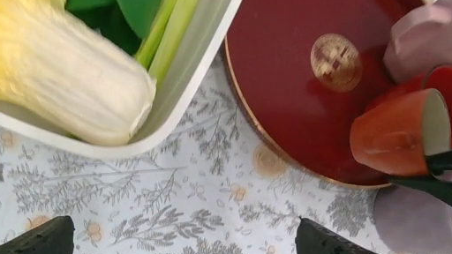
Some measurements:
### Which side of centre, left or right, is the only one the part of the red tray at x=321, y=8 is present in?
right

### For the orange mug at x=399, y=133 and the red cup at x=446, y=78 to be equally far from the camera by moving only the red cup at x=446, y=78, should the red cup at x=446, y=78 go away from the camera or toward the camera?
toward the camera

